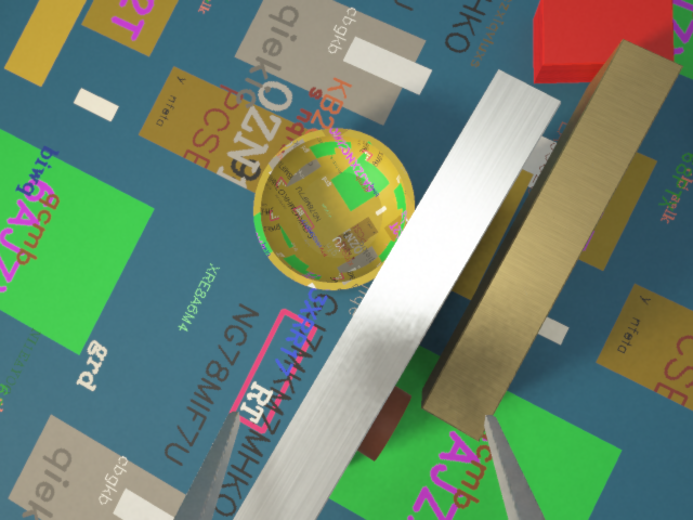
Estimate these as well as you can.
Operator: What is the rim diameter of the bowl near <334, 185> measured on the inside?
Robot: 9 cm
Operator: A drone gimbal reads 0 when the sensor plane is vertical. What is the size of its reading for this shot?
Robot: 80 degrees
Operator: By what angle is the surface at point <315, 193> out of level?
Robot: 0 degrees
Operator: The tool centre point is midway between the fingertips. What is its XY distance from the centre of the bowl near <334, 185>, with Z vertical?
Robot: 10 cm
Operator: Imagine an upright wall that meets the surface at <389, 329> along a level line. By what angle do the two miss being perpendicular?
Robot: 0 degrees
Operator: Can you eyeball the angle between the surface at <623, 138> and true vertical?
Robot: 90 degrees
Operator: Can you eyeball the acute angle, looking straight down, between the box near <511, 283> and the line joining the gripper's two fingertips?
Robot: 62 degrees
